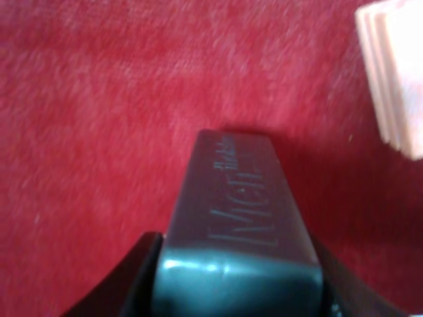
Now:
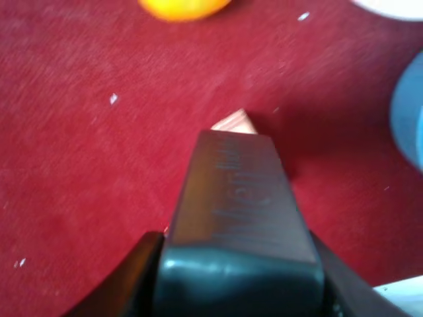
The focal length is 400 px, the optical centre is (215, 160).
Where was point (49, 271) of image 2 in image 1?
[30, 189]
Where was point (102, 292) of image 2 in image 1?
on the gripper
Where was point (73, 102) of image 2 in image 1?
out of view
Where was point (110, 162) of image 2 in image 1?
[180, 25]
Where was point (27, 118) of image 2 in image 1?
out of view
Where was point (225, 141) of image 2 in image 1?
moved
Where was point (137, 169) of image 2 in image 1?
[218, 51]
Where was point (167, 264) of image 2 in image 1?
moved
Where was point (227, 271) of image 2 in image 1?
moved
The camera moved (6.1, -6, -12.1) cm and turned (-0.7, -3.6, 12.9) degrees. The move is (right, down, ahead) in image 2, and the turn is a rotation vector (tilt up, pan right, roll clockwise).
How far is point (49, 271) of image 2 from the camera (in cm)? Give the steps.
Same point in image 1: (30, 189)
Lens distortion: small
Corrected for the turn = (30, 189) rotated by (0.7, 3.6, -12.9) degrees = (70, 220)
Parallax in y = 220 - 271 = -51 px
Pixels from centre = 220 - 160 = 60 px
Depth = (focal length × move down - pixels from centre × move ahead) / parallax = (400 × (-6) - 60 × (-12.1)) / (-51) = (-2400 - (-726)) / (-51) = -1674 / (-51) = 32.8 cm
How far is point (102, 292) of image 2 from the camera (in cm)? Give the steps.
Same point in image 1: it moves with the camera, so can't triangulate
Depth by eye ≈ 8.7 cm
